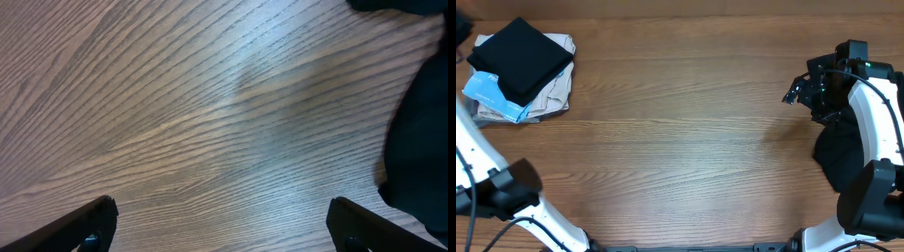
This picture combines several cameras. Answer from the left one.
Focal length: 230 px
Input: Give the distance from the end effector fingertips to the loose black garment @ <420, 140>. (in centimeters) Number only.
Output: 16.8
